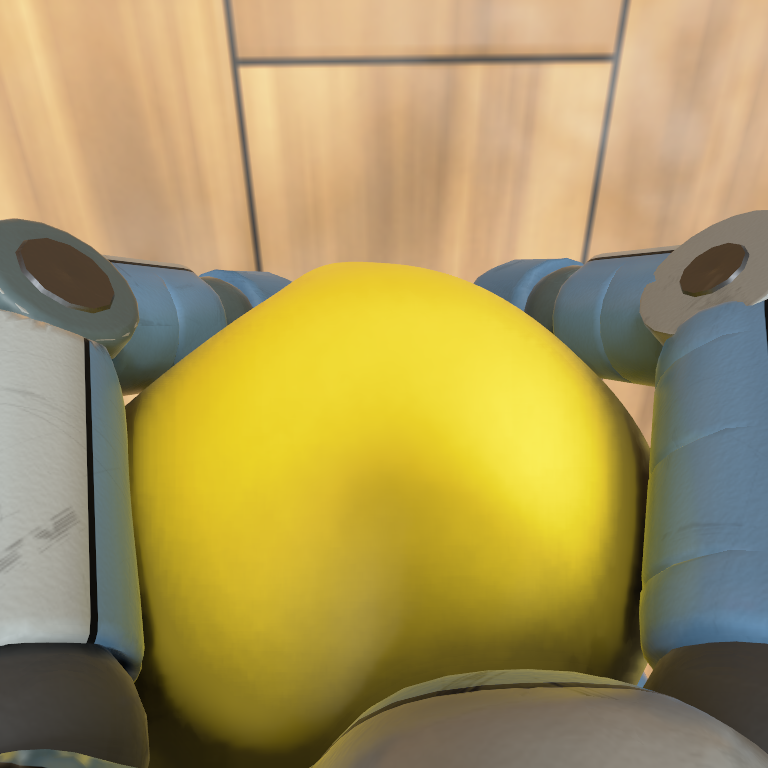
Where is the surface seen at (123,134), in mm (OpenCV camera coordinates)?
(-87, -83, 206)

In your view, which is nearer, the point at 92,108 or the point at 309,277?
the point at 309,277

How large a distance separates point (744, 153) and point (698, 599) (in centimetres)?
20.7

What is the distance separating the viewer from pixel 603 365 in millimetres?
99

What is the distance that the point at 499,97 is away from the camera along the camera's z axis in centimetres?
20.0

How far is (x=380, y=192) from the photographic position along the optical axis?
216 millimetres

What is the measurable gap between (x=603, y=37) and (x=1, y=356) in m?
0.20

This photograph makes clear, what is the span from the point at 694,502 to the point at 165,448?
55mm

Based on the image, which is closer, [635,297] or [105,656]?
[105,656]

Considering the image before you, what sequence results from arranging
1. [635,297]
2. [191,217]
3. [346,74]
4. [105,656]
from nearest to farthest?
1. [105,656]
2. [635,297]
3. [346,74]
4. [191,217]

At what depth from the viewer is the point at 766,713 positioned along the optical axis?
4.4 centimetres

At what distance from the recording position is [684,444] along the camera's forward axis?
65 mm

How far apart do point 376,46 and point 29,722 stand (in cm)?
19.8

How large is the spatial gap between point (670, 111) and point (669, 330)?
0.16 metres

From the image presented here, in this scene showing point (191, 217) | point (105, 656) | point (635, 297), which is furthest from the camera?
point (191, 217)

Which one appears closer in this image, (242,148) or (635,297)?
(635,297)

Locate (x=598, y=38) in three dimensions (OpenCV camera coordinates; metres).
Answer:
(0.066, -0.107, 0.192)

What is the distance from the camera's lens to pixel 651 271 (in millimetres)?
89

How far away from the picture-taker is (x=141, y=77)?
0.647ft

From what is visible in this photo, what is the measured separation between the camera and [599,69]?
0.20m

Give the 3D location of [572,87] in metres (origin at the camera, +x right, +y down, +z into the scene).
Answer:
(0.061, -0.095, 0.199)

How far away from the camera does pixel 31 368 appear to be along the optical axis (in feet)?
0.21

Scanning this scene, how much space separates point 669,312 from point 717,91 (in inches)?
6.39
